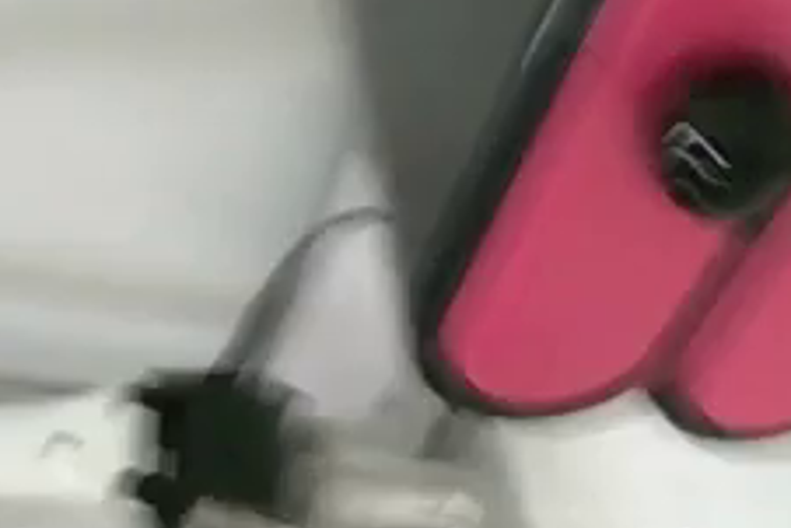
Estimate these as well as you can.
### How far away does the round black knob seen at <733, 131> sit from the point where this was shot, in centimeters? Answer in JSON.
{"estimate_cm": 22.3}

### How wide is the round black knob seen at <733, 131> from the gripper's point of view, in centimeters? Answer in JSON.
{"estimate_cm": 2.3}

